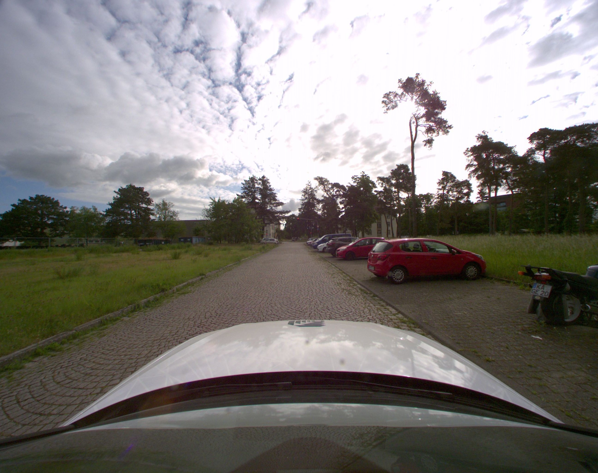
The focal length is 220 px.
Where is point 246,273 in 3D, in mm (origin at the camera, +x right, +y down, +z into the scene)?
(-2571, 1683, 10053)

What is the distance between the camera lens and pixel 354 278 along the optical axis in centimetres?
859

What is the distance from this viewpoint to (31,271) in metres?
11.3

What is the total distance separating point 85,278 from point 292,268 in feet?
27.8

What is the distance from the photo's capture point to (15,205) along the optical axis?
67902 mm

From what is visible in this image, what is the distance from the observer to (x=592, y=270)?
12.1 feet

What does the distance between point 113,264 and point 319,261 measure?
1349cm

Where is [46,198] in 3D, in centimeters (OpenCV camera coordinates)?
(-8326, -1157, 7246)

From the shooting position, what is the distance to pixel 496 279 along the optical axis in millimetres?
7259

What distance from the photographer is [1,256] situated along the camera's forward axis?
19.5 meters

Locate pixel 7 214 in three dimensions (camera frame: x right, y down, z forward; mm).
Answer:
(-88215, -5966, 66870)

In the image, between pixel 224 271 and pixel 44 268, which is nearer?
pixel 224 271

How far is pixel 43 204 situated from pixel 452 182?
132m

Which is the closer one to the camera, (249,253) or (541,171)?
(249,253)

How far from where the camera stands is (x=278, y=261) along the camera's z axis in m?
14.8

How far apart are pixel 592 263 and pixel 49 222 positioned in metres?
112

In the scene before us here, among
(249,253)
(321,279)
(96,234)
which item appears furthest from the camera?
(96,234)

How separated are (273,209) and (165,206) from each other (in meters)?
34.7

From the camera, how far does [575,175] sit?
129 feet

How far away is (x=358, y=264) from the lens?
1258cm

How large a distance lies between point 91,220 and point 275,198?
56.2m

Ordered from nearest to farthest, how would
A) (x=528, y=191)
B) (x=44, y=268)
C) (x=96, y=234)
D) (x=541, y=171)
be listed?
(x=44, y=268), (x=541, y=171), (x=528, y=191), (x=96, y=234)

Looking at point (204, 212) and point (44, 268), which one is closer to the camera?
point (44, 268)
